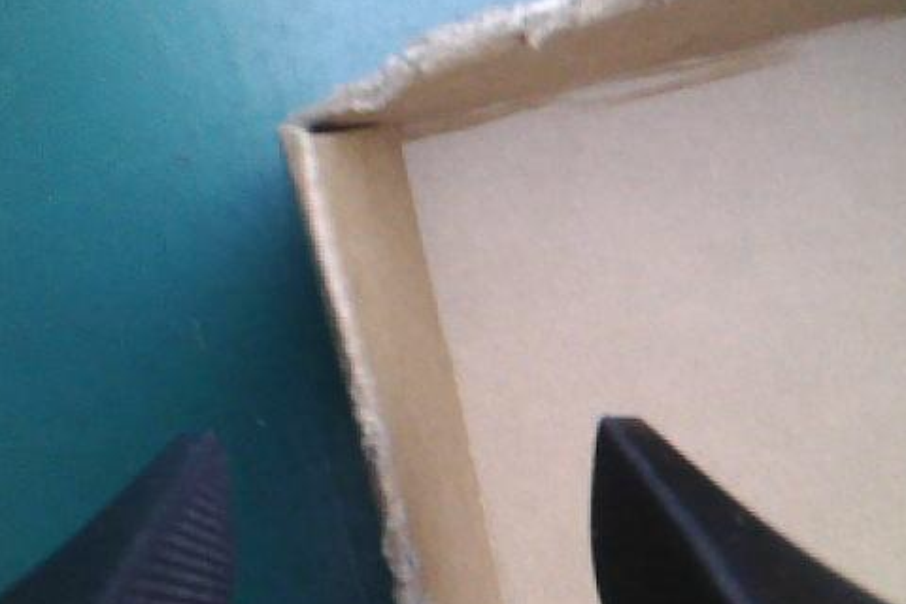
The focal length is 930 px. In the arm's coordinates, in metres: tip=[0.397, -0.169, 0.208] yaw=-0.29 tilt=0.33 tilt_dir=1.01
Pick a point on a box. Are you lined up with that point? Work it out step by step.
Box: at (691, 191)
Going straight down, the gripper lands at: (366, 351)
Gap right in the picture ≈ 0.082 m
Gap up in the picture ≈ 0.037 m
Picture right, in the arm's axes = (cos(yaw), sin(yaw)) = (cos(-0.29), sin(-0.29)) = (0.958, -0.286)
Picture up, in the arm's axes = (-sin(yaw), cos(yaw)) = (0.286, 0.958)
Move = gap right · picture right + gap up · picture up = 0.082 · (0.958, -0.286) + 0.037 · (0.286, 0.958) = (0.089, 0.012) m
New position = tip + move = (0.397, -0.169) + (0.089, 0.012) = (0.486, -0.157) m
Distance to move = √(0.089² + 0.012²) = 0.090 m
Lined up (within 0.02 m)? 0.090 ≥ 0.02, so no
